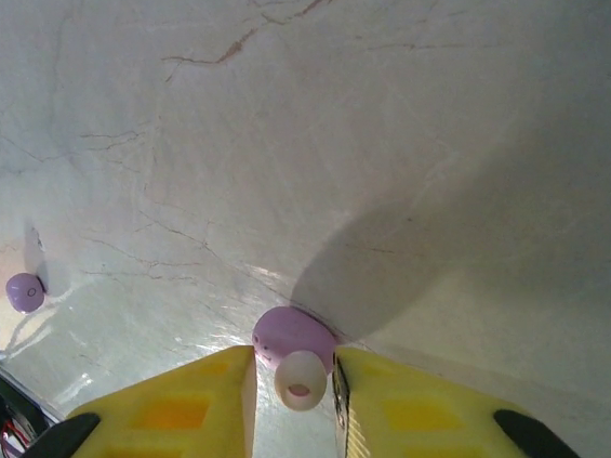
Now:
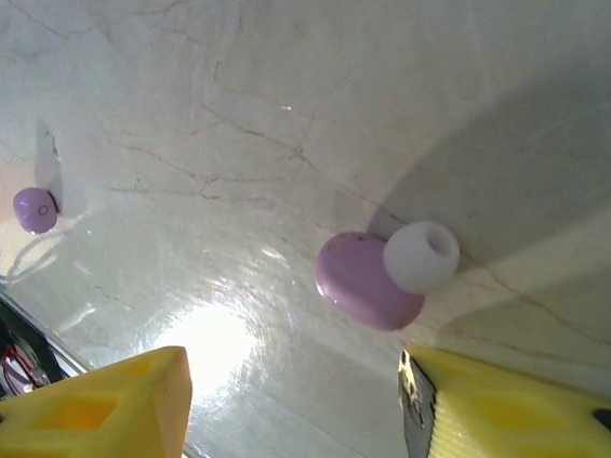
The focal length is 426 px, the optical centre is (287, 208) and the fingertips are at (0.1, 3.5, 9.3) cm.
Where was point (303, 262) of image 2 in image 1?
[223, 324]
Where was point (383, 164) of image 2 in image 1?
[255, 252]
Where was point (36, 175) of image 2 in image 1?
[25, 263]
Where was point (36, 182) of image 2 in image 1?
[25, 268]
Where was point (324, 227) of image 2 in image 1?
[231, 297]
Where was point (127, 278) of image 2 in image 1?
[104, 346]
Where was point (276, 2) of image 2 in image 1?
[173, 149]
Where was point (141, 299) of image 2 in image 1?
[117, 363]
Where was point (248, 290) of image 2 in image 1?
[192, 349]
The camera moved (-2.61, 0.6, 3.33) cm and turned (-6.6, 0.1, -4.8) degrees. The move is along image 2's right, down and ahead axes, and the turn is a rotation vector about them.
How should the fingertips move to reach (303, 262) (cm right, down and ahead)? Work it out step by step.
In image 1: (223, 324)
Lens distortion: small
Corrected for the turn = (223, 324) rotated by (6.6, -0.1, 4.8) degrees = (217, 267)
Parallax in x = 217 − 303 = -86 px
Pixels from centre = 217 − 287 = -70 px
Depth = (focal length × move right − pixels from centre × move ahead) ÷ parallax = (426 × (-2.61) − (-70) × 3.33) ÷ (-86) = (-1111.86 − (-233.1)) ÷ (-86) = -878.76 ÷ (-86) = 10.2 cm
Right of the camera = (x − centre x) × depth ÷ focal length = (303 − 287) × 10.2 ÷ 426 = 0.4 cm
Down from the camera = (y − centre y) × depth ÷ focal length = (262 − 208) × 10.2 ÷ 426 = 1.3 cm
Offset = (right, down, depth) − fingertips = (0.4, 1.3, 10.2) − (0.1, 3.5, 9.3) = (0.3, -2.2, 0.9) cm
Would the fingertips close on that exact spot? no
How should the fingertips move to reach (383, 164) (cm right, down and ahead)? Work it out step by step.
In image 1: (255, 252)
Lens distortion: small
Corrected for the turn = (255, 252) rotated by (6.6, -0.1, 4.8) degrees = (253, 200)
Parallax in x = 253 − 383 = -130 px
Pixels from centre = 253 − 287 = -34 px
Depth = (focal length × move right − pixels from centre × move ahead) ÷ parallax = (426 × (-2.61) − (-34) × 3.33) ÷ (-130) = (-1111.86 − (-113.22)) ÷ (-130) = -998.64 ÷ (-130) = 7.7 cm
Right of the camera = (x − centre x) × depth ÷ focal length = (383 − 287) × 7.7 ÷ 426 = 1.7 cm
Down from the camera = (y − centre y) × depth ÷ focal length = (164 − 208) × 7.7 ÷ 426 = -0.8 cm
Offset = (right, down, depth) − fingertips = (1.7, -0.8, 7.7) − (0.1, 3.5, 9.3) = (1.6, -4.3, -1.6) cm
Would the fingertips close on that exact spot? no
